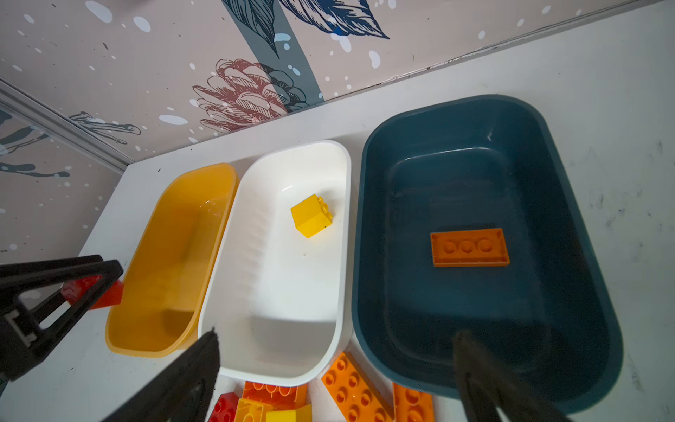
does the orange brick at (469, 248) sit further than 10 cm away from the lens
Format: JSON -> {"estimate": true}
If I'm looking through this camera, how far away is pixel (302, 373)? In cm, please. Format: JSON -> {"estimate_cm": 19.3}
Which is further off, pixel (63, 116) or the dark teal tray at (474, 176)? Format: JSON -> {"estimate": "pixel (63, 116)"}
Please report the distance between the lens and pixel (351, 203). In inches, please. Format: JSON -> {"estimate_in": 9.7}
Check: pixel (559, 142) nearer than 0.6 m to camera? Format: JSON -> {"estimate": true}
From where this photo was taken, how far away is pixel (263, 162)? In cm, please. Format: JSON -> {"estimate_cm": 33.5}
